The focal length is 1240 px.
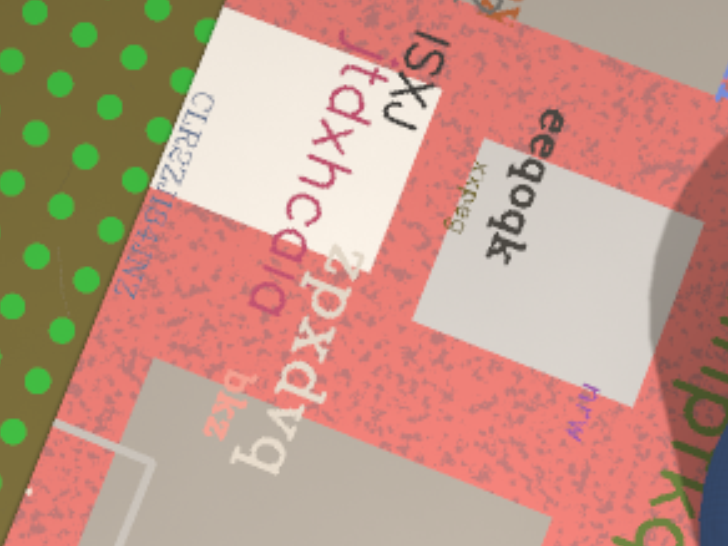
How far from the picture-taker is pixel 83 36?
0.291 m

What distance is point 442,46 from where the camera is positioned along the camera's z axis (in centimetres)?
29.7

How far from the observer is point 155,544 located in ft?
0.910

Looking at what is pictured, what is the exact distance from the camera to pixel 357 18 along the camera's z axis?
29.6cm

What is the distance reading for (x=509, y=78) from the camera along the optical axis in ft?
0.976

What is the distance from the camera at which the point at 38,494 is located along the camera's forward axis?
0.906 feet

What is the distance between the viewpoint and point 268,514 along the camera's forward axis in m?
0.280
